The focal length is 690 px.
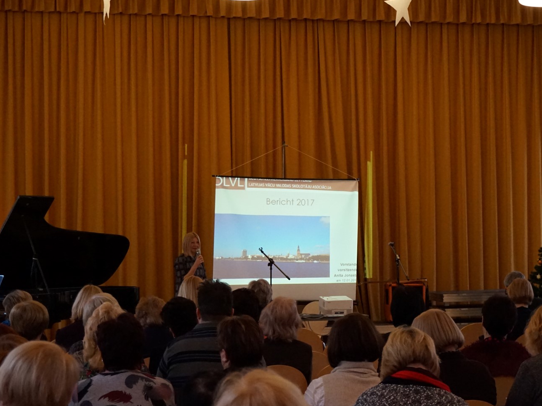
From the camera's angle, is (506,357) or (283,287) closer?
(506,357)

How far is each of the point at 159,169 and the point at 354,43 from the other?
10.3ft

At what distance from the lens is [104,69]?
29.3ft

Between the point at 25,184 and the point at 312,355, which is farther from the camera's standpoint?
the point at 25,184

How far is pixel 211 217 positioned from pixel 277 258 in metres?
1.12

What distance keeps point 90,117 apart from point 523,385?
7175 mm

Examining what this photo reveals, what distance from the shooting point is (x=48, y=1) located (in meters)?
8.63

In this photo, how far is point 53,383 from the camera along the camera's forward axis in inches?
76.7

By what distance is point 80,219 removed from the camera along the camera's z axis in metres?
8.65

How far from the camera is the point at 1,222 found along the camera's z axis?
861 centimetres

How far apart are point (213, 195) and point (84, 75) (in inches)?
88.5

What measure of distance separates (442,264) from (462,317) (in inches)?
38.7

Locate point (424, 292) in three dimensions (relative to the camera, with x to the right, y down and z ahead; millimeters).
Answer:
(1867, 1094, 8299)

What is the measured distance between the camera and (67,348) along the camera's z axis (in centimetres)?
420

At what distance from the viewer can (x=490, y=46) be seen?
966cm

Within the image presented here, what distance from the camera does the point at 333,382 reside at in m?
2.75

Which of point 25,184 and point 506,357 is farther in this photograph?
point 25,184

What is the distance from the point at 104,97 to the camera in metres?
8.91

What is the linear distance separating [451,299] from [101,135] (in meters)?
4.95

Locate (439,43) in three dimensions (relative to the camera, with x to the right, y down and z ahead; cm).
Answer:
(238, -226, 959)

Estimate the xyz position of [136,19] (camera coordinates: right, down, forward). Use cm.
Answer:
(-175, -239, 895)
